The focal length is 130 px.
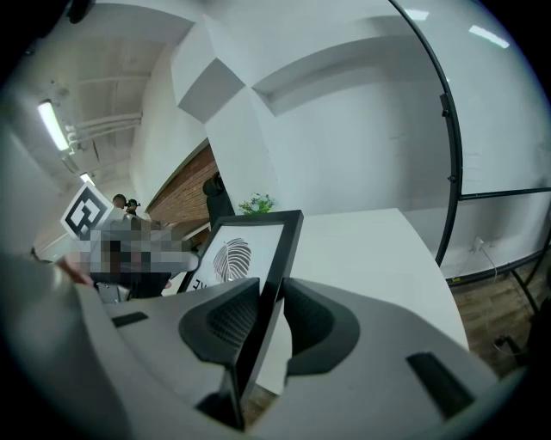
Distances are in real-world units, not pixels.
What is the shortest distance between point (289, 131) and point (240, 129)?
0.27 metres

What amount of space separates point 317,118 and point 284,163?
0.30m

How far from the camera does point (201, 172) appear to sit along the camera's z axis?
123.8 centimetres

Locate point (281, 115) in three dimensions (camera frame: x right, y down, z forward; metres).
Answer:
(0.036, -0.586, 0.637)

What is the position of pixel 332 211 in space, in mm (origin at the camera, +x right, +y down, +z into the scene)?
(349, -32, 745)

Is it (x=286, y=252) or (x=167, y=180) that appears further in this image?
(x=167, y=180)

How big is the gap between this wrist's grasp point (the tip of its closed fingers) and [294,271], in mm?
244

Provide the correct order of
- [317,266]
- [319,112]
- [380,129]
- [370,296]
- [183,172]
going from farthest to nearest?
[183,172], [319,112], [380,129], [317,266], [370,296]

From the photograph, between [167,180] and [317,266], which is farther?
[167,180]

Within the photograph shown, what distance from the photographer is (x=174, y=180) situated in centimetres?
162.7

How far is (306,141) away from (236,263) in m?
0.72

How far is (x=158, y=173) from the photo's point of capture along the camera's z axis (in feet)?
5.09

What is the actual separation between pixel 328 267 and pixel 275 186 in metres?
0.46

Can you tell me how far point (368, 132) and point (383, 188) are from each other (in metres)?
0.29

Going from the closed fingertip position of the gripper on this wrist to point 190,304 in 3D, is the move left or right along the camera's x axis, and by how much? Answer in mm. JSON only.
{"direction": "left", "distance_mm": 40}

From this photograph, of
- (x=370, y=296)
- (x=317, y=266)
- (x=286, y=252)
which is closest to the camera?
(x=286, y=252)

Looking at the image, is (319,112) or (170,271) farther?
(319,112)

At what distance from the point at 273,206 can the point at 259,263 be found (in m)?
0.52

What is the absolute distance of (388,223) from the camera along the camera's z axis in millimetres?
363

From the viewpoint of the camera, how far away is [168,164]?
4.266 ft

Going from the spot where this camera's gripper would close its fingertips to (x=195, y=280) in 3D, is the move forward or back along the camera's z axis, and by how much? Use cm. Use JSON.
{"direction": "forward", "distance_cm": 4.4}

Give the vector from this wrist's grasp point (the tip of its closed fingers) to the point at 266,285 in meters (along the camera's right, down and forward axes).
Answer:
(-0.001, 0.013, 0.009)

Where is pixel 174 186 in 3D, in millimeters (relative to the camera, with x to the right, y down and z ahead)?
(-1563, -471, 1704)

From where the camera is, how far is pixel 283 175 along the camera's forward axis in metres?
0.69

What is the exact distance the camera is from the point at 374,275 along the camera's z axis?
22.8cm

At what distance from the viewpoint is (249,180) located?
0.71 metres

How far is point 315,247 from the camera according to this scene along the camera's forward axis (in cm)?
39.3
